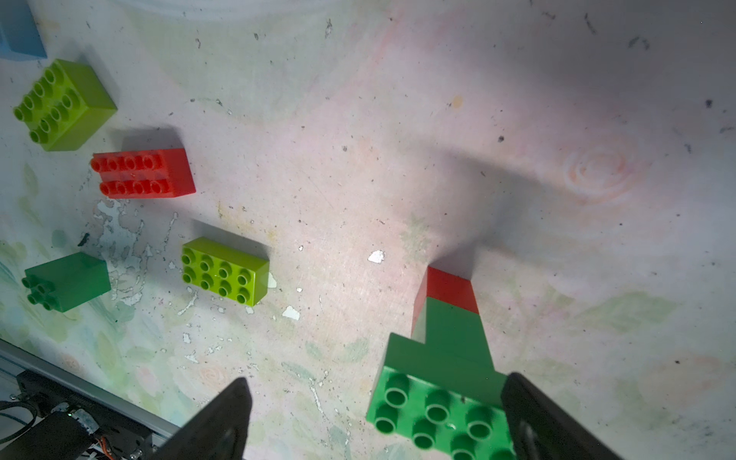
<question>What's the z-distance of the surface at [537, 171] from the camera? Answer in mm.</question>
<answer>Estimated at 155 millimetres.</answer>
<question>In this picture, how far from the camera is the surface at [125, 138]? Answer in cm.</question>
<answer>It's about 20.8 centimetres away.</answer>
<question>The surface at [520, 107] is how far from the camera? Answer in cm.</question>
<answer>I'd say 14.7 centimetres.</answer>
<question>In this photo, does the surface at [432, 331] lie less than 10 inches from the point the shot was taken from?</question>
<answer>yes</answer>
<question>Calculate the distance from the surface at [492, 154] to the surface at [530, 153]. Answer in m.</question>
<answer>Somewhere around 0.021 metres.</answer>
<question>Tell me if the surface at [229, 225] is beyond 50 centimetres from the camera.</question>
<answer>no</answer>
